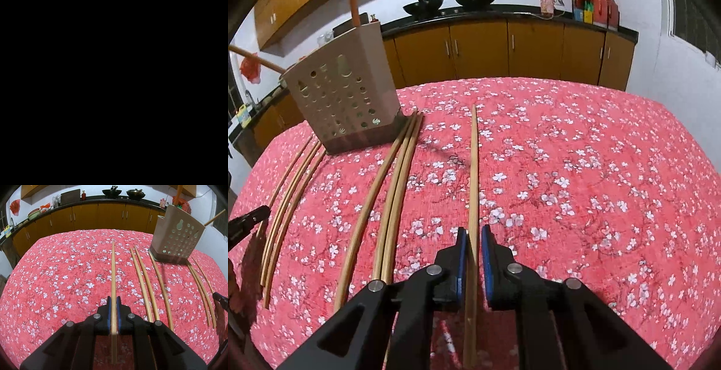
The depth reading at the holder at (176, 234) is 134 millimetres.
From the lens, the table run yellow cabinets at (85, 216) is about 971 millimetres away.
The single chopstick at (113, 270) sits 161 millimetres from the camera.
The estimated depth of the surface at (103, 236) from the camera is 258 millimetres.
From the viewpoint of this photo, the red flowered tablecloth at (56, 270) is 161 millimetres away.
